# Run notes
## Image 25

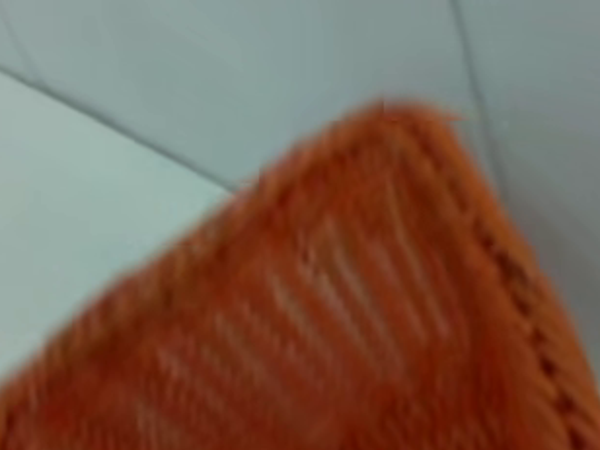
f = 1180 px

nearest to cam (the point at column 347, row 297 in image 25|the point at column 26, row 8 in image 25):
the point at column 347, row 297 in image 25
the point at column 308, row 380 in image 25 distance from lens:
42.5 cm
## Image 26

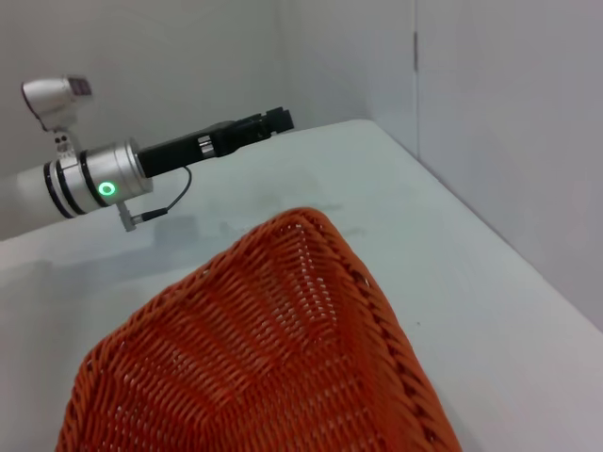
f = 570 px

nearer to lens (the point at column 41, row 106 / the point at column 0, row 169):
the point at column 41, row 106
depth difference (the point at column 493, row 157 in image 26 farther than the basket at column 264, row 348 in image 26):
14.2 cm
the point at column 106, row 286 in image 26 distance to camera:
58.2 cm
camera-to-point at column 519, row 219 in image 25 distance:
40.6 cm
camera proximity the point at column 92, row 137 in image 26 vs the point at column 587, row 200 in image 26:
the point at column 587, row 200 in image 26
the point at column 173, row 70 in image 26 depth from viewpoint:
103.7 cm
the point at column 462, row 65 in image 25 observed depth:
37.4 cm
